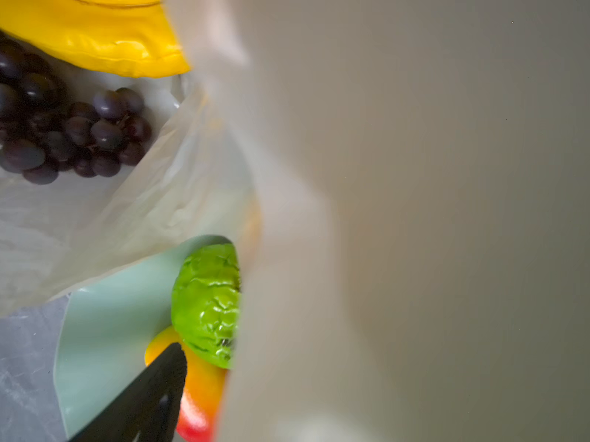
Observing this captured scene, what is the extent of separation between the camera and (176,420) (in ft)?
0.288

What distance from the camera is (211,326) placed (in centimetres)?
13.5

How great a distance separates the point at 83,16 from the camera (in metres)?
0.138

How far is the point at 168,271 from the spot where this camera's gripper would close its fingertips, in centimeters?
11.1

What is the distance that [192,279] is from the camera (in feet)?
0.465

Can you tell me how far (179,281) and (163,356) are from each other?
7.1 centimetres

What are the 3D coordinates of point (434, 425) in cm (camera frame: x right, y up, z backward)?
(4.5, -6.2, -8.2)

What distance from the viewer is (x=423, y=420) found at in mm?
83

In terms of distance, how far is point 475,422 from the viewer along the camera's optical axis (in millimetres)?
63

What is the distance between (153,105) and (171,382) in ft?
0.606

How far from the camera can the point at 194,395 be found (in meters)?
0.161

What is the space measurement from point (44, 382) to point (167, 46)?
0.923 ft

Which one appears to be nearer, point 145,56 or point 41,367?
point 145,56

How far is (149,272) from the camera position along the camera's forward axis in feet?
0.525

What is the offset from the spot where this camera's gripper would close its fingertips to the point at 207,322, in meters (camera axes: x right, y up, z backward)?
(-0.046, -0.003, -0.040)

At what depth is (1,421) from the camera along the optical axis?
0.224 m

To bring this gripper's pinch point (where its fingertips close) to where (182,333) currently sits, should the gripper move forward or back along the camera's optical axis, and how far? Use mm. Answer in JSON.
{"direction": "forward", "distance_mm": 49}

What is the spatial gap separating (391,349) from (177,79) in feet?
0.795

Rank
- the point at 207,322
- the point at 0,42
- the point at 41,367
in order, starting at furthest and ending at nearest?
1. the point at 41,367
2. the point at 0,42
3. the point at 207,322

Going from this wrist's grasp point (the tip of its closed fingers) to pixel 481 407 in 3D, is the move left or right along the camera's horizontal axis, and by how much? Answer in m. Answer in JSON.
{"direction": "right", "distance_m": 0.133}

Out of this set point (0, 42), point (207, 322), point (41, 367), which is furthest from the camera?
point (41, 367)

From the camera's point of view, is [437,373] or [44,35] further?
[437,373]

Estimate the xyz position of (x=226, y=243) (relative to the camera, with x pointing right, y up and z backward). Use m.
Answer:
(-0.043, -0.013, -0.157)

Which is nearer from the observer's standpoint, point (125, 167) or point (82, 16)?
point (82, 16)

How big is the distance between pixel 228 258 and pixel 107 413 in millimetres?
85

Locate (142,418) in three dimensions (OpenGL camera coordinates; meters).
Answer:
(-0.041, -0.050, -0.068)

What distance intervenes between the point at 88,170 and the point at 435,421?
0.796 ft
